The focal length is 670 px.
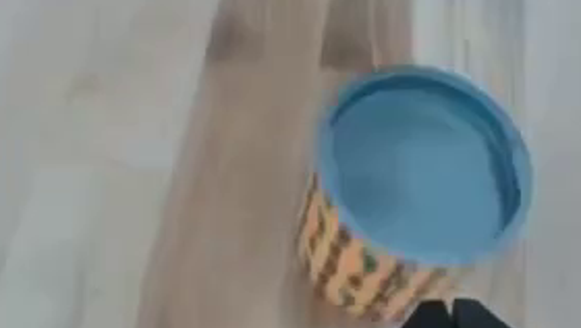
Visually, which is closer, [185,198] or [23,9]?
[185,198]

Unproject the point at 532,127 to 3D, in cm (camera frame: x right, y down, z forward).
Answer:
(10.0, -1.5, 26.8)

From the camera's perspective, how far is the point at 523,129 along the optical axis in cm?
26.7

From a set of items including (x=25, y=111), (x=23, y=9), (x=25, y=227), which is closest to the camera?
(x=25, y=227)

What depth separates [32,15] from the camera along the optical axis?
267mm

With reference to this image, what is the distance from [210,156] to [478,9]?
5.52 inches

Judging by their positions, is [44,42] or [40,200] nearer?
[40,200]

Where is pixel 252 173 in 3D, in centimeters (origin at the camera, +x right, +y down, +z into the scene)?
(-1.3, 0.4, 24.4)

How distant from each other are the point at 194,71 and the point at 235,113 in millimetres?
23

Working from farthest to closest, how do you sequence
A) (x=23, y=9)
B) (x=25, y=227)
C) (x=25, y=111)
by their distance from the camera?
(x=23, y=9) → (x=25, y=111) → (x=25, y=227)

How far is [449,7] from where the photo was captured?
29.6 centimetres

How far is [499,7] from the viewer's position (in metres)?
0.300

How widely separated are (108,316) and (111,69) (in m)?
0.094

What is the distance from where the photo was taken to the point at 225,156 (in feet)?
0.807

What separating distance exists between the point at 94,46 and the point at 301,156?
0.087m

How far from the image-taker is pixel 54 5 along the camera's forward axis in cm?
27.0

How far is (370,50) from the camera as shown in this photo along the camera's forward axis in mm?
278

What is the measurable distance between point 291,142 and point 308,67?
0.035 meters

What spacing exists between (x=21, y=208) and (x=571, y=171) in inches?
7.97

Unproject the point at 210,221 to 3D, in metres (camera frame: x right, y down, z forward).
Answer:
(-0.026, 0.020, 0.233)

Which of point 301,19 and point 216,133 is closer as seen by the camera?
point 216,133

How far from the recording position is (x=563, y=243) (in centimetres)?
24.3

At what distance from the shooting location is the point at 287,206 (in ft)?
0.784
